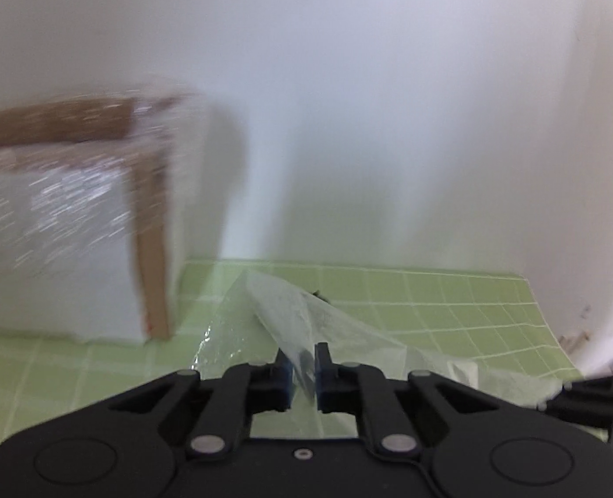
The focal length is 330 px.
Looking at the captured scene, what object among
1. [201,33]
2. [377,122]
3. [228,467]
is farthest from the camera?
[377,122]

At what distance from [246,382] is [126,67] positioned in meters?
0.251

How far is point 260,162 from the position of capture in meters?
0.285

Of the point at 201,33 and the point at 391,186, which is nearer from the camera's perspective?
the point at 201,33

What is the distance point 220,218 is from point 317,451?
0.278 meters

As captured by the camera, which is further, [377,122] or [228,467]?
[377,122]

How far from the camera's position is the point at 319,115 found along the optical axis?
0.268 meters

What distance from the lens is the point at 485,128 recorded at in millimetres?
300

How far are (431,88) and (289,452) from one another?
312 mm

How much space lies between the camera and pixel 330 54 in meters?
0.237

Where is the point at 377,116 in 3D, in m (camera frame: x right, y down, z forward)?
(0.065, -0.121, 0.277)

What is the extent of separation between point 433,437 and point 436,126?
0.986ft

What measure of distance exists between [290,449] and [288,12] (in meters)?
0.274

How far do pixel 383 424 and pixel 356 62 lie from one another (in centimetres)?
27.0

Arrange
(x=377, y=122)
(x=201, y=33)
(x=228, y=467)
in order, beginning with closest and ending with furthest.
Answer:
(x=228, y=467)
(x=201, y=33)
(x=377, y=122)

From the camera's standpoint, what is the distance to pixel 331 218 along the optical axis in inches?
13.08

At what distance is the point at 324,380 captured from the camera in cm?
9.4

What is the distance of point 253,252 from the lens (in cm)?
33.5

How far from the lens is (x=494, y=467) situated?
0.042 meters

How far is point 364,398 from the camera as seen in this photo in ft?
0.241

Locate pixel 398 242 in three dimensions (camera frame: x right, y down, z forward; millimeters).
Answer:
(105, -7, 365)

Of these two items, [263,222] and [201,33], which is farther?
[263,222]

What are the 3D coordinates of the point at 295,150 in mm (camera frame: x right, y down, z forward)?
(-10, -89, 283)
